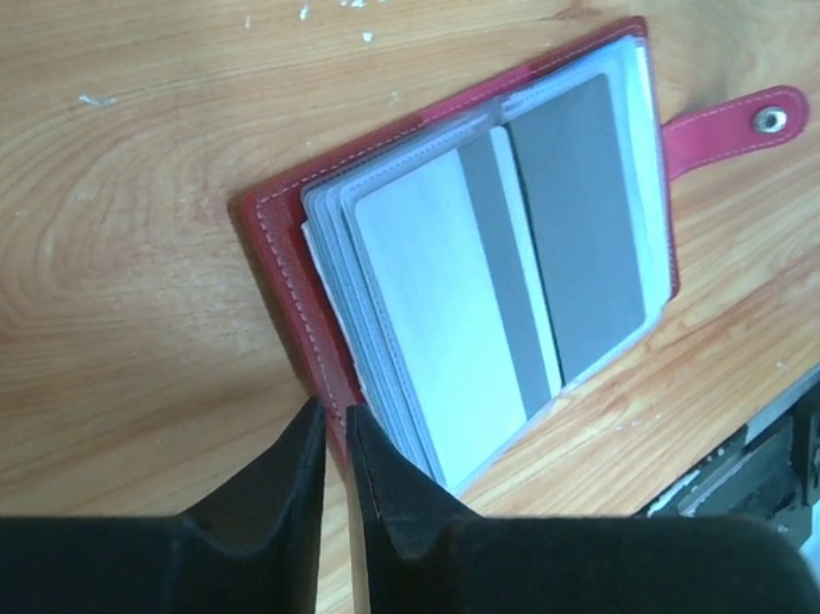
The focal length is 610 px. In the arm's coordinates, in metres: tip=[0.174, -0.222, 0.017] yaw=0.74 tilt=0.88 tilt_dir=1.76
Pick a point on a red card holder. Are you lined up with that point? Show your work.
Red card holder: at (749, 125)
Going straight down, the gripper lands at: (310, 405)
Gap right in the picture ≈ 0.170 m
Gap up in the picture ≈ 0.088 m
Picture right, in the arm's axes = (cos(yaw), sin(yaw)) = (cos(0.74), sin(0.74)) = (0.738, 0.674)
Picture up, in the arm's axes = (-sin(yaw), cos(yaw)) = (-0.674, 0.738)
Move = gap right × picture right + gap up × picture up = 0.170 × (0.738, 0.674) + 0.088 × (-0.674, 0.738) = (0.066, 0.180) m
Target = tip + move = (0.174, -0.222) + (0.066, 0.180) = (0.240, -0.042) m
Distance to move = √(0.066² + 0.180²) = 0.192 m
Lined up (within 0.02 m)? 0.192 ≥ 0.02, so no
